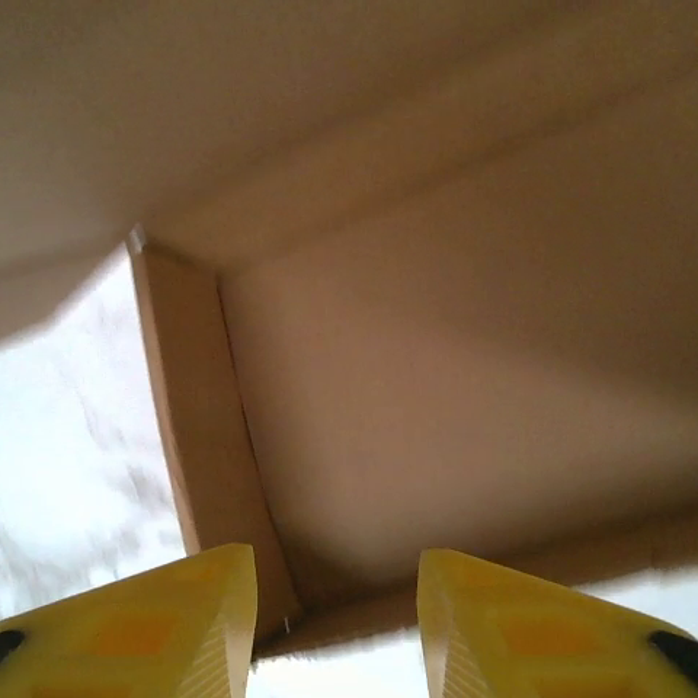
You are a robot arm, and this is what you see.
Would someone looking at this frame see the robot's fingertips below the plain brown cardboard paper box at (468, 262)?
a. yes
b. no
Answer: a
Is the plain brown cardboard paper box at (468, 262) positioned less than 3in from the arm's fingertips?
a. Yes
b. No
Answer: b
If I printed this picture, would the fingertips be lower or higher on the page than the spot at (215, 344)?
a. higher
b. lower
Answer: b
